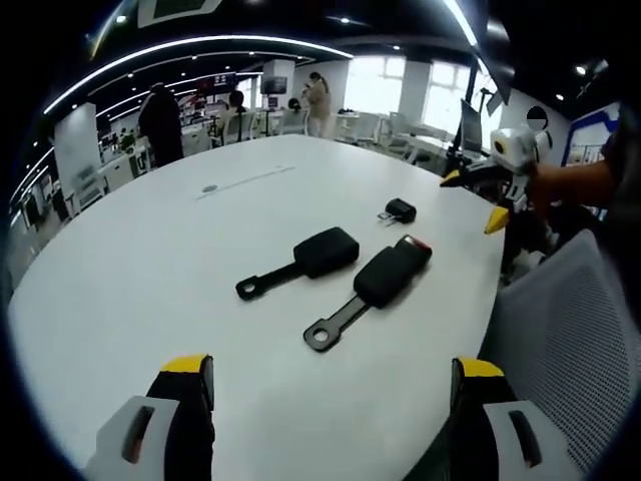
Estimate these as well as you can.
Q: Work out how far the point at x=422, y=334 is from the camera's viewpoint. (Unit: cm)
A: The depth of the point at x=422, y=334 is 20.9 centimeters.
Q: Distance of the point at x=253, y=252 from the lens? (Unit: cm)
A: Seen from the camera, the point at x=253, y=252 lies at a depth of 28.4 centimeters.
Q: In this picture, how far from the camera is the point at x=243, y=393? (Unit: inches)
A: Along the camera's viewing axis, the point at x=243, y=393 is 5.8 inches out.
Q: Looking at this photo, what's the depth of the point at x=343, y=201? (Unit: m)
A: The point at x=343, y=201 appears at a camera distance of 0.411 meters.
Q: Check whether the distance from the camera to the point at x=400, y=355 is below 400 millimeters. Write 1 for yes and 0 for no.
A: 1
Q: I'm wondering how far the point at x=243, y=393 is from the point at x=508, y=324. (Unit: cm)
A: Measured point to point, the point at x=508, y=324 and the point at x=243, y=393 are 32.4 centimeters apart.
